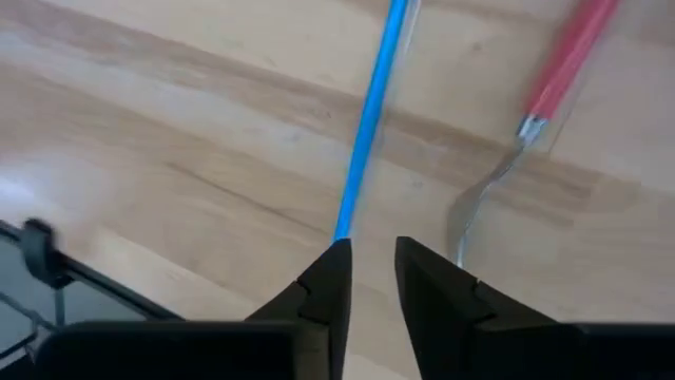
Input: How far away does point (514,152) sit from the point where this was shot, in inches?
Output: Roughly 5.6 in from the viewpoint.
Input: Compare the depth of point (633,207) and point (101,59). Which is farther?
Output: My answer is point (101,59).
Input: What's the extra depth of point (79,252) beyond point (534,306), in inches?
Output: 4.1 in, approximately.
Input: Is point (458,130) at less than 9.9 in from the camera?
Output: yes
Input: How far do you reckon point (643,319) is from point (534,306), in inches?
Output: Estimated: 1.6 in.
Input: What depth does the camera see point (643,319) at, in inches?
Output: 5.7 in or so.
